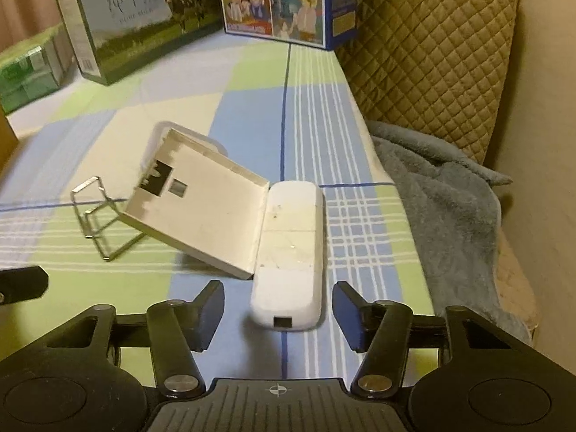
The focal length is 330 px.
Set the gripper width for the white remote: how wide is it?

Approximately 4.0 cm

What's the straight distance from the cloth located at (x=451, y=205) over to the white remote located at (x=286, y=294)?

Approximately 46.1 cm

Depth-wise, which is further back, the quilted cushion located at (x=426, y=59) or the white remote?

The quilted cushion

